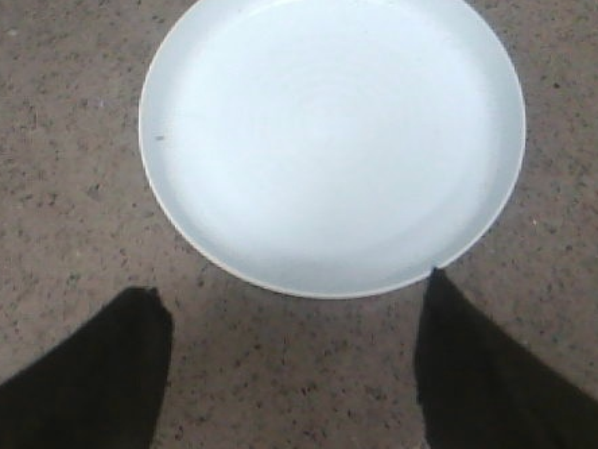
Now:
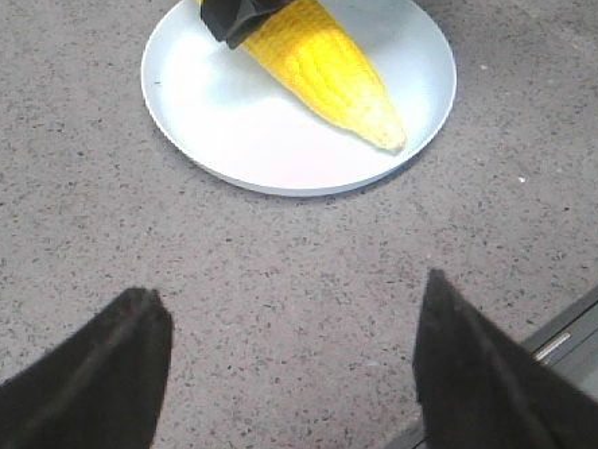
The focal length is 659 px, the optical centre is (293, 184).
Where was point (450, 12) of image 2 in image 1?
[514, 1]
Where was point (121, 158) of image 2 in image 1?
[127, 240]
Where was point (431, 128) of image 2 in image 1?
[493, 195]
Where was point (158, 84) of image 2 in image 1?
[160, 139]
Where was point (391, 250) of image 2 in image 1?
hidden
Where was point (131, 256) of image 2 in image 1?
hidden
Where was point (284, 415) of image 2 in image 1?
out of view
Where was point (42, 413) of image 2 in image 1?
on the gripper
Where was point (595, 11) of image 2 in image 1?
out of view
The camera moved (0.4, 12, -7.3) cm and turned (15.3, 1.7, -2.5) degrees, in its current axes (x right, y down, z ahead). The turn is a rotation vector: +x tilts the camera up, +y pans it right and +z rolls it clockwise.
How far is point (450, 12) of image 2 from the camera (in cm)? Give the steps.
In image 1: (514, 1)
Lens distortion: small
Corrected for the turn = (514, 1) rotated by (-15.3, -1.7, 2.5) degrees = (489, 191)
Disparity in y = 191 - 12 = 179 px
Pixels from centre = 191 - 184 = 7 px
Depth = (focal length · move down - pixels from centre · move ahead) / disparity = (659 · 12 - 7 · (-7.3)) / 179 = (7908 - (-51.1)) / 179 = 7959.1 / 179 = 44.5 cm
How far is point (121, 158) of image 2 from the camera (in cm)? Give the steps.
In image 1: (127, 240)
Lens distortion: small
Corrected for the turn = (127, 240) rotated by (-15.3, -1.7, 2.5) degrees = (89, 419)
Disparity in y = 419 - 158 = 261 px
Pixels from centre = 419 - 184 = 235 px
Depth = (focal length · move down - pixels from centre · move ahead) / disparity = (659 · 12 - 235 · (-7.3)) / 261 = (7908 - (-1715.5)) / 261 = 9623.5 / 261 = 36.9 cm
